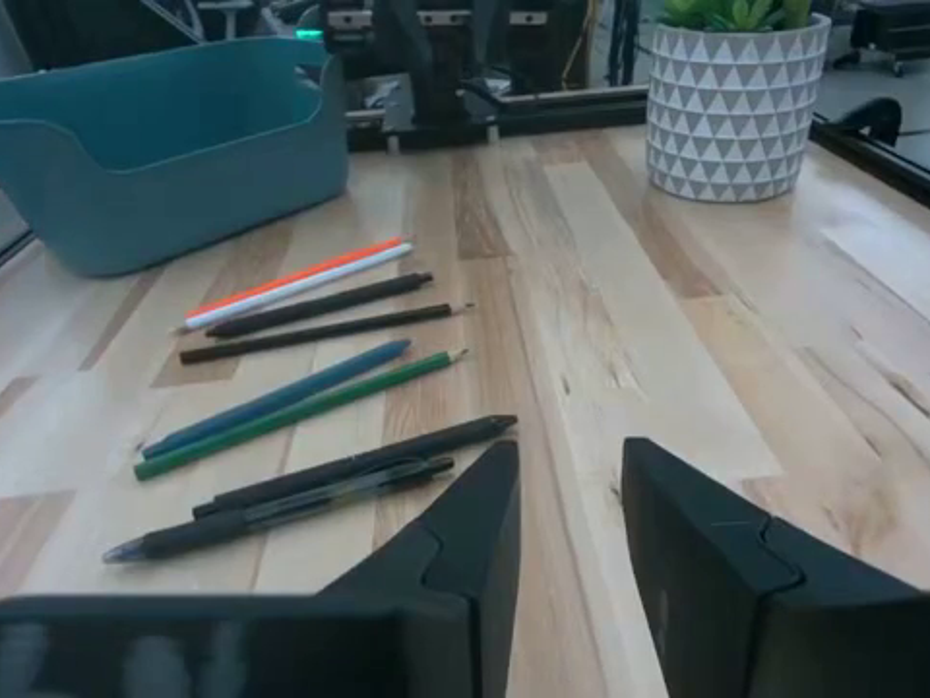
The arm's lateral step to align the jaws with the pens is 9.8 cm left.
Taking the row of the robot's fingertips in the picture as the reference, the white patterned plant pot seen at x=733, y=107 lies above it.
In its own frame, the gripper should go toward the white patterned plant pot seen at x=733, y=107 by 15.3 cm right and 6.1 cm up.
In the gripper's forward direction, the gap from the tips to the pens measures 13.7 cm.
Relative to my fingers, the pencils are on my left.
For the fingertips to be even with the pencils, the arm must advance 32.1 cm.
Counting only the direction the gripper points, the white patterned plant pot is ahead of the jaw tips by 40.3 cm.
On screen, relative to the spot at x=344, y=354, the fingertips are lower.
